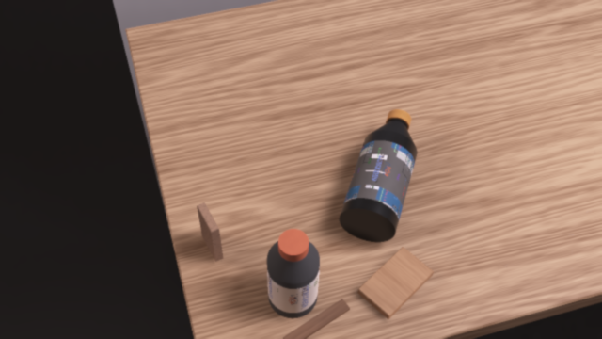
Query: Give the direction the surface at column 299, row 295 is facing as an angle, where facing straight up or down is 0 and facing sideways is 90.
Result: 90 degrees
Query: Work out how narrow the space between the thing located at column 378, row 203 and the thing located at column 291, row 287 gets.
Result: 7 cm
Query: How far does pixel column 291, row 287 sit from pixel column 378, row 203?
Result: 14 cm
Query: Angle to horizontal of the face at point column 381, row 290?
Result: 0 degrees
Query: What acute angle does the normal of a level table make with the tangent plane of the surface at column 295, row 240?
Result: 90 degrees
